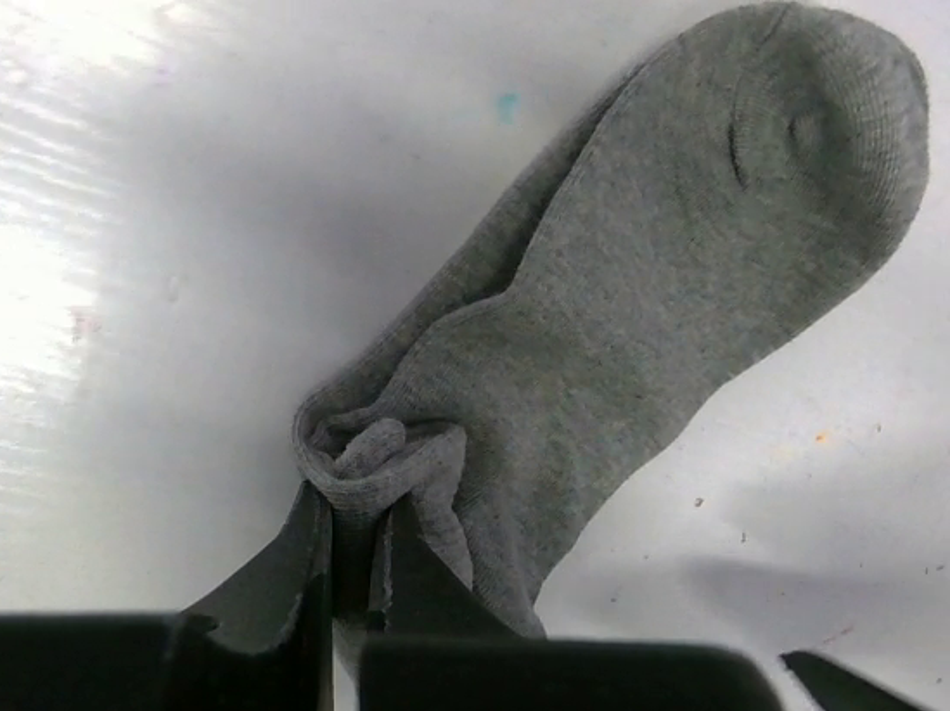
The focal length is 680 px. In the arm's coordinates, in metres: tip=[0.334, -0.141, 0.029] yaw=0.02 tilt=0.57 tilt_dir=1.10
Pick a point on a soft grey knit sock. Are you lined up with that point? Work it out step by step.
Soft grey knit sock: pixel (748, 180)
Spot straight below the gripper: (345, 460)
Error right in the image ≈ 0.091 m
Error up in the image ≈ 0.066 m
Image right, in the arm's axes = (cos(yaw), sin(yaw)) = (cos(0.02), sin(0.02)) = (1.000, 0.020)
Image up, in the arm's axes = (-sin(yaw), cos(yaw)) = (-0.020, 1.000)
Move = error right × image right + error up × image up = 0.091 × (1.000, 0.020) + 0.066 × (-0.020, 1.000) = (0.090, 0.068) m
New position = tip + move = (0.334, -0.141) + (0.090, 0.068) = (0.424, -0.073) m
Distance to move = √(0.090² + 0.068²) = 0.113 m
Lined up (within 0.02 m)? 0.113 ≥ 0.02, so no
